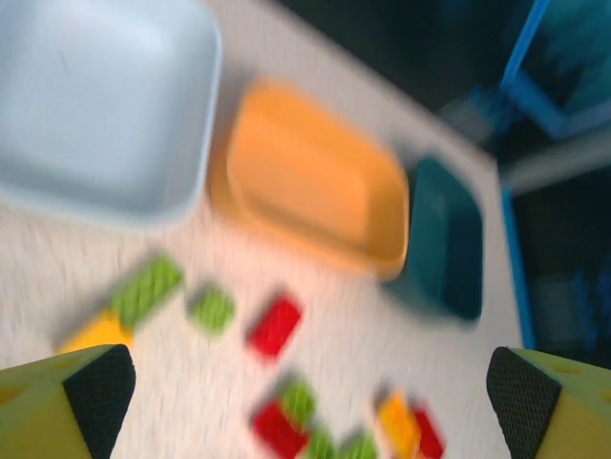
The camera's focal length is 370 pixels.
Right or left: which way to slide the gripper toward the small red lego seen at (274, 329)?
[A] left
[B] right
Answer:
[A] left
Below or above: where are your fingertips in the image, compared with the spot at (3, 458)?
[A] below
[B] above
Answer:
[B] above
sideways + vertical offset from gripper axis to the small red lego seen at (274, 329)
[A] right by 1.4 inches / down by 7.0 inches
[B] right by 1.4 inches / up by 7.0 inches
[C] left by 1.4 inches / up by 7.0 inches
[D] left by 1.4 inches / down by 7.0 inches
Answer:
[D] left by 1.4 inches / down by 7.0 inches
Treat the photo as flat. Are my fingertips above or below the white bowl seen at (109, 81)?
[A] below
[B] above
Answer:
[A] below
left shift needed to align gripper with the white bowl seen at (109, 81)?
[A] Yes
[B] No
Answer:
[A] Yes
